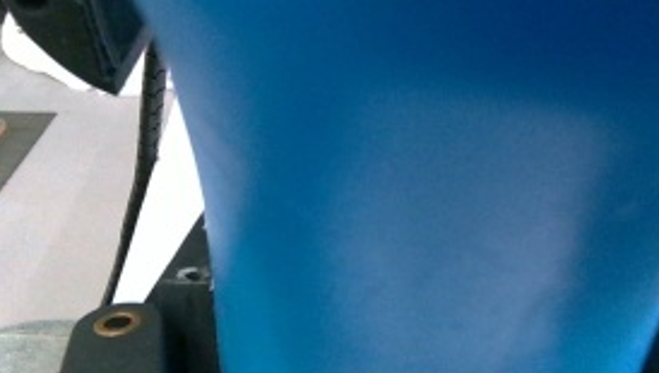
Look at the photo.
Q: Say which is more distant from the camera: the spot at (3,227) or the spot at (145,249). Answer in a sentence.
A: That would be the spot at (3,227).
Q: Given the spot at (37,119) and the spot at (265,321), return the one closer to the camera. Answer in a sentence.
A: The spot at (265,321) is closer.
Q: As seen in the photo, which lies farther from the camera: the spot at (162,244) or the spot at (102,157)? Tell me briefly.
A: Probably the spot at (102,157).
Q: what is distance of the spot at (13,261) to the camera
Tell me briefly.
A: Looks like 115.2 cm.
